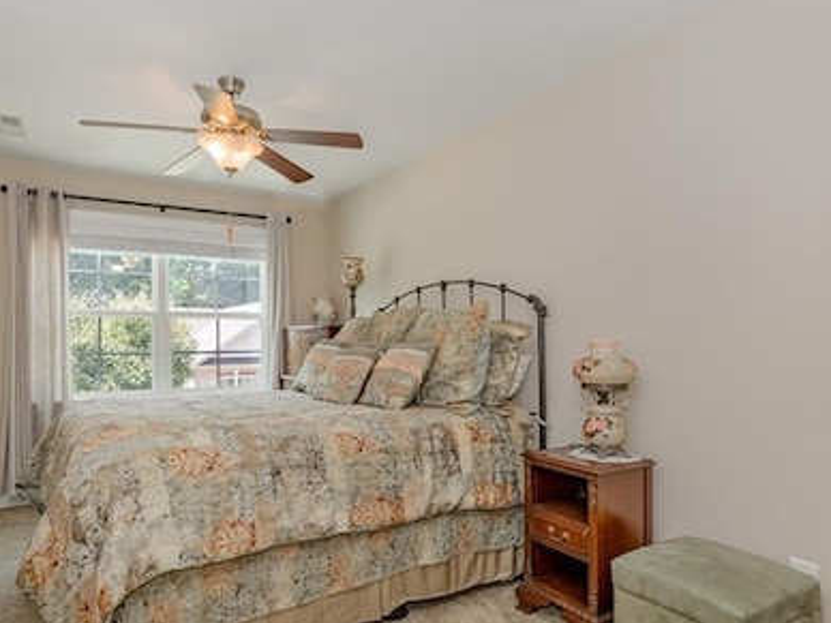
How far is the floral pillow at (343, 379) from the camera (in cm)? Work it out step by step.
Endpoints: (354, 353), (331, 402)
Physical size ≈ 29.5 cm
Size in the image = √((354 - 331)² + (402 - 353)²) = 54 px
Focal length ≈ 570 px
Depth = focal length · physical size / size in the image = 570 · 29.5 / 54 = 311.4 cm
